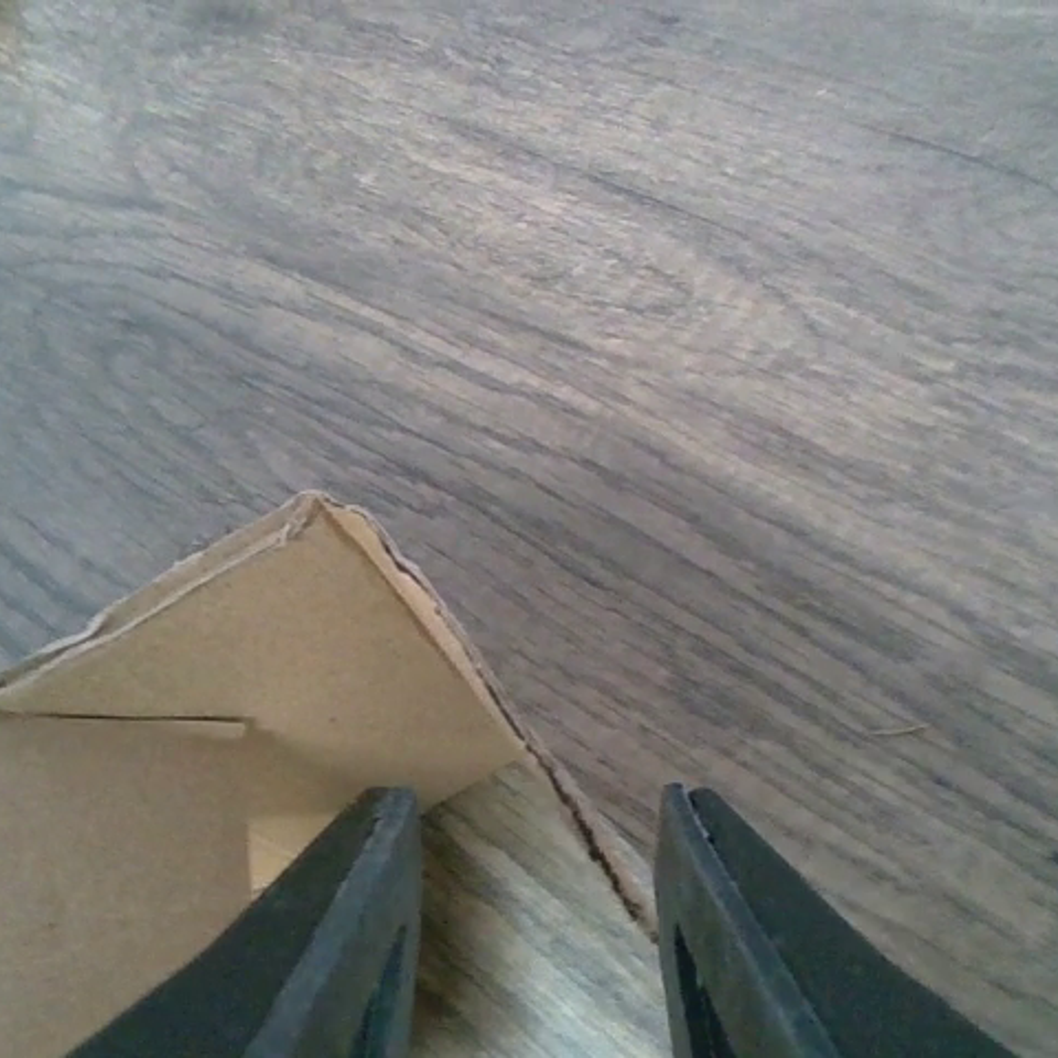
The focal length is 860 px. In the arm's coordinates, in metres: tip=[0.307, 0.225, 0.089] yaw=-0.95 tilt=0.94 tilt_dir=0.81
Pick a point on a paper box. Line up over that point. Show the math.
Paper box: pixel (45, 836)
Spot straight below the gripper: (635, 894)
Gap right in the image ≈ -0.065 m
Gap up in the image ≈ 0.001 m
Image right, in the arm's axes = (cos(yaw), sin(yaw)) = (cos(-0.95), sin(-0.95)) = (0.582, -0.813)
Image up, in the arm's axes = (-sin(yaw), cos(yaw)) = (0.813, 0.582)
Move = gap right × image right + gap up × image up = -0.065 × (0.582, -0.813) + 0.001 × (0.813, 0.582) = (-0.037, 0.053) m
New position = tip + move = (0.307, 0.225) + (-0.037, 0.053) = (0.270, 0.278) m
Distance to move = √((-0.037)² + 0.053²) = 0.065 m
Lined up already (within 0.02 m)? 0.065 ≥ 0.02, so no
